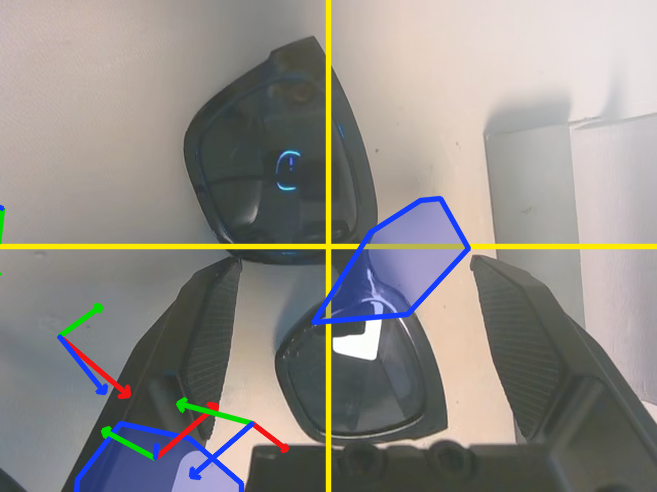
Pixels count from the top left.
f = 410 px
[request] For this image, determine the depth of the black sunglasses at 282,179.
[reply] I'd estimate 12.6 centimeters.
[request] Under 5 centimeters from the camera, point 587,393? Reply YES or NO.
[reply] NO
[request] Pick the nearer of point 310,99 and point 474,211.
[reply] Point 310,99.
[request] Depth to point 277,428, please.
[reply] I'd estimate 14.0 centimeters.
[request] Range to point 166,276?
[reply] Around 12.3 centimeters.
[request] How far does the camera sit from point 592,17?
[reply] Point 592,17 sits about 18.2 centimeters away.
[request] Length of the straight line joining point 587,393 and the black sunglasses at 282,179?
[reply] About 9.4 centimeters.
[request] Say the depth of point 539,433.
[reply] It's 8.4 centimeters away.
